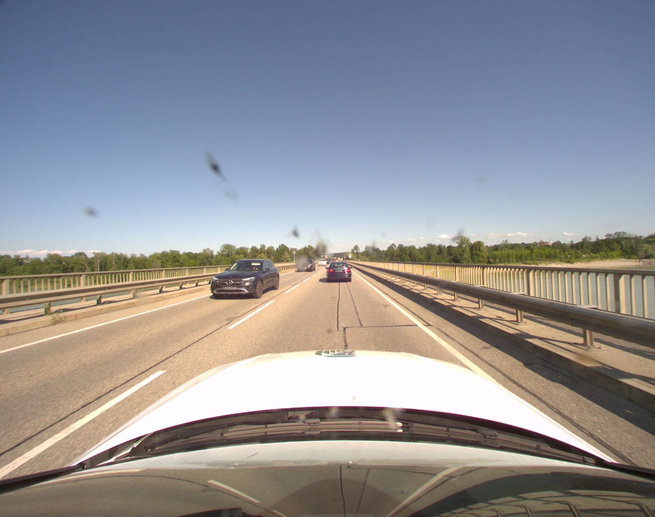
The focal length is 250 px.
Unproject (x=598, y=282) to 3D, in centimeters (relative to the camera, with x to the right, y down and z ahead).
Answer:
(492, 47, 453)

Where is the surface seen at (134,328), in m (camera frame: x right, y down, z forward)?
(-4.48, 1.60, 5.57)

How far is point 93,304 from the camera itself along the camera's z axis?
781 cm

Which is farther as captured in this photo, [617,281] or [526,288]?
[526,288]

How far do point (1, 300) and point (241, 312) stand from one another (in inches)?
193

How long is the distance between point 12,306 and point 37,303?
0.51 metres

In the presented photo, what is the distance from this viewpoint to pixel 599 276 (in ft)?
14.7

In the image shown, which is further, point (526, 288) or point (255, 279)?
point (255, 279)

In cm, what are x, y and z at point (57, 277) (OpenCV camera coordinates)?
(-852, 63, 762)

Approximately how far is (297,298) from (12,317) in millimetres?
7496

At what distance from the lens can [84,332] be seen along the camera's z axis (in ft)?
17.5

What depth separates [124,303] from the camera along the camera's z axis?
26.1 feet

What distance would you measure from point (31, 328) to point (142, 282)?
3535 millimetres

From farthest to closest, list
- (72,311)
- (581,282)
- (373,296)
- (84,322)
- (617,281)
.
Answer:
1. (373,296)
2. (72,311)
3. (84,322)
4. (581,282)
5. (617,281)

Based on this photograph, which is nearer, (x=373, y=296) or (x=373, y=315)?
(x=373, y=315)

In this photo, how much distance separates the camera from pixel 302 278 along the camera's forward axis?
2072 cm

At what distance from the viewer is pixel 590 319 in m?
3.22

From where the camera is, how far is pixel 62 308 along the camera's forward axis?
6358mm

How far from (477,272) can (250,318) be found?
745cm

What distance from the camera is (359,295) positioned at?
34.0 feet

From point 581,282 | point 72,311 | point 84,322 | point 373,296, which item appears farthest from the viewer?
point 373,296

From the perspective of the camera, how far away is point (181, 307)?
25.9ft

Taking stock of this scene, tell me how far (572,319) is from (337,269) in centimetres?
1246
